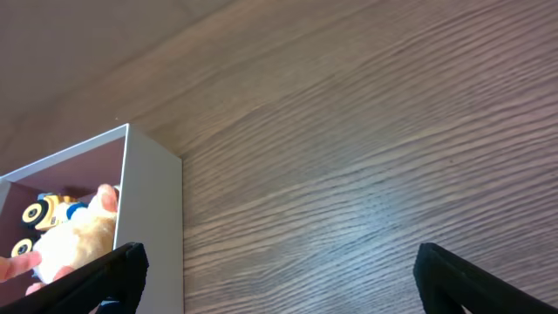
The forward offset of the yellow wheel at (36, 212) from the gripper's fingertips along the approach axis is 200mm.
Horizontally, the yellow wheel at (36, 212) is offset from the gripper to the left.
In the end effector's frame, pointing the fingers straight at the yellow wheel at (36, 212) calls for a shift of 286mm to the left and 128mm down.
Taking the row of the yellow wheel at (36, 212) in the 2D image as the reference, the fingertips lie below it.
